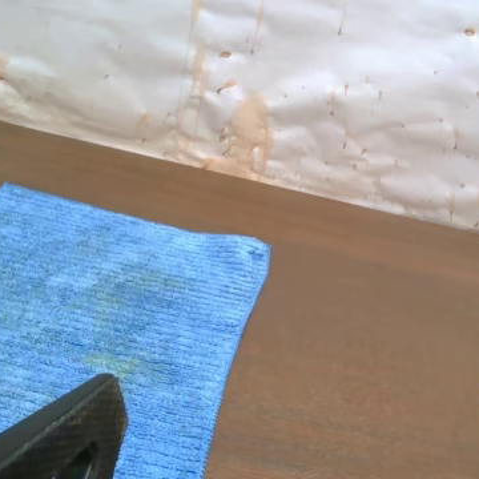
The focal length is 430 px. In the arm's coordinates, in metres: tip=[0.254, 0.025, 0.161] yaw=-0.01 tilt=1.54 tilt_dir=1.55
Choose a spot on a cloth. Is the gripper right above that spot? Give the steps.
Cloth: at (55, 319)
Going straight down, the gripper lands: below the picture
Gap right in the picture ≈ -0.158 m
Gap up in the picture ≈ 0.170 m
Picture right, in the arm's axes = (cos(yaw), sin(yaw)) = (cos(-0.01), sin(-0.01)) = (1.000, -0.010)
Picture up, in the arm's axes = (-sin(yaw), cos(yaw)) = (0.010, 1.000)
Move = gap right × picture right + gap up × picture up = -0.158 × (1.000, -0.010) + 0.170 × (0.010, 1.000) = (-0.156, 0.172) m
Target = tip + move = (0.254, 0.025) + (-0.156, 0.172) = (0.098, 0.197) m
Length of the move = √((-0.156)² + 0.172²) = 0.232 m
Lined up (within 0.02 m)? 0.232 ≥ 0.02, so no
